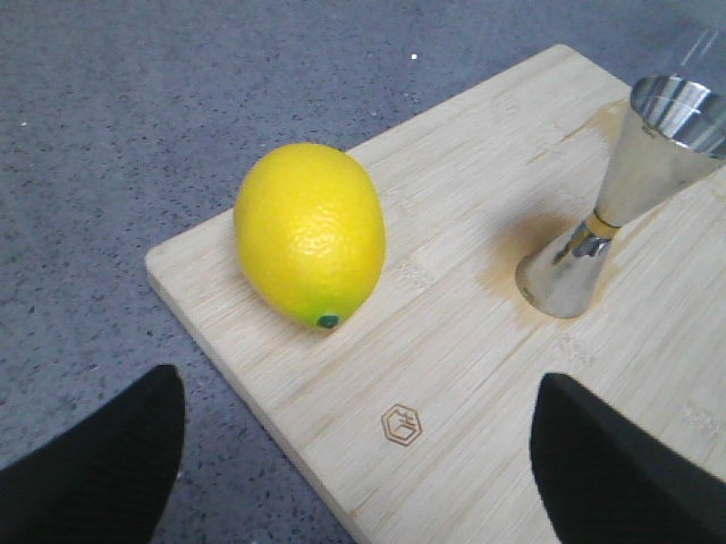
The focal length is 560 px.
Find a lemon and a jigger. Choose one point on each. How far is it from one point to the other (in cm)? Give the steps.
Lemon: pixel (309, 218), depth ≈ 21.5 cm
Jigger: pixel (672, 142), depth ≈ 19.9 cm
Difference in the image plane ≈ 13.2 cm
Depth difference = 21.5 - 19.9 = 1.6 cm
Distance = √(difference in the image plane² + depth difference²) = √(13.2² + 1.6²) = 13.3 cm
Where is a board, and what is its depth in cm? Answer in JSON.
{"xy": [399, 410], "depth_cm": 24.0}
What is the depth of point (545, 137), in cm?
37.9
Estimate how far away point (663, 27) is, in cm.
55.5
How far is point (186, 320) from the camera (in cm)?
24.9
